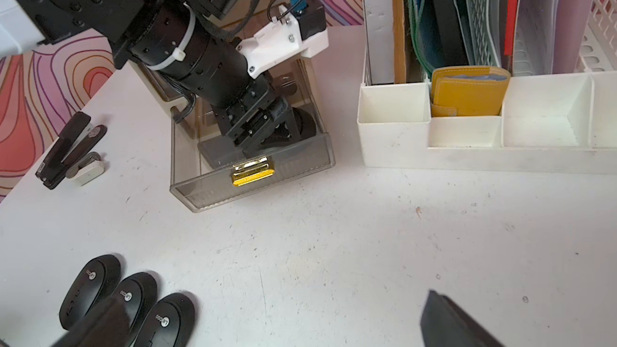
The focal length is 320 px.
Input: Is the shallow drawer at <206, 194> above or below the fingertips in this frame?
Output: In the frame, the shallow drawer at <206, 194> is above the fingertips.
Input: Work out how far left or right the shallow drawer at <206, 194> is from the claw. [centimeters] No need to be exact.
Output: Roughly 9 centimeters to the left for the shallow drawer at <206, 194>.
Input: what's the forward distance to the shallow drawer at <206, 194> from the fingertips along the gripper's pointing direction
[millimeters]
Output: Something like 257 millimeters.
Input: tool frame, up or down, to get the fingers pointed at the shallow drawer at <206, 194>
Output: To aim directly at the shallow drawer at <206, 194>, the end effector must shift, in its own frame, down.
